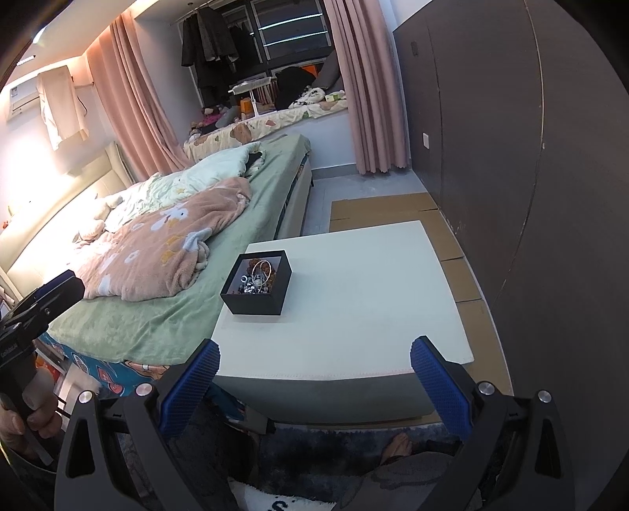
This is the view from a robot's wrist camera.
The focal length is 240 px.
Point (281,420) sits 23.4 inches from the camera.
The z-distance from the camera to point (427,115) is 43.5 inches.
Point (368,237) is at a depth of 21.4 inches.
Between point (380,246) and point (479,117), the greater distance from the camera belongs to point (479,117).
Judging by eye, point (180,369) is 3.1 inches from the camera.
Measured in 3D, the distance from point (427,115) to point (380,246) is 46.0 inches.
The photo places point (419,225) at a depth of 20.8 inches.
